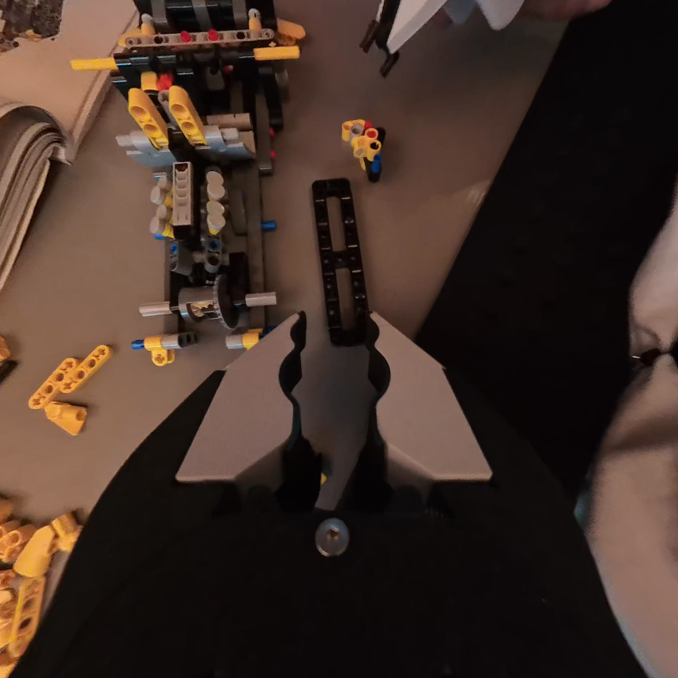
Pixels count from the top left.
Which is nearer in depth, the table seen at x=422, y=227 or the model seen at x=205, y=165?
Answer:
The model
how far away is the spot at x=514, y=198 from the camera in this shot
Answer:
~16.4 centimeters
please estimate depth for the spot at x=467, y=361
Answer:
~14.4 centimeters
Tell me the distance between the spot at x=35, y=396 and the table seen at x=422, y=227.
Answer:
~23.8 centimeters
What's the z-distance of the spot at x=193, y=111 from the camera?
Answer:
~12.2 centimeters
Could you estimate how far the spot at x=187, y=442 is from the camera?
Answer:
~7.0 centimeters
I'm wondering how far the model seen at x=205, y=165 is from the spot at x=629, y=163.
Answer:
~24.1 centimeters
